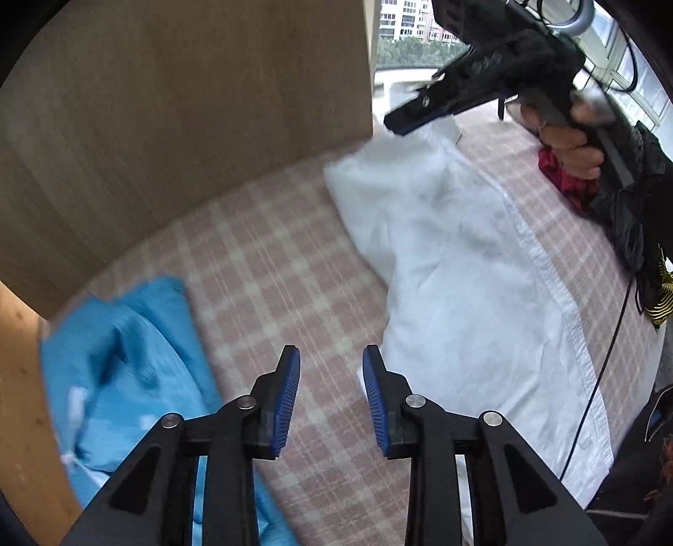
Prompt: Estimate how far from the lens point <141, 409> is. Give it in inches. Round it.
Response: 5

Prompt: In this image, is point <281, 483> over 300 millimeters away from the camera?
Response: no

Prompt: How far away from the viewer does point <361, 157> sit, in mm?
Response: 250

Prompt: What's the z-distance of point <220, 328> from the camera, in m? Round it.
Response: 0.21

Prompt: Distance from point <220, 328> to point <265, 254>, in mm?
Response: 79

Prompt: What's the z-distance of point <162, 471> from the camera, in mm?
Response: 44

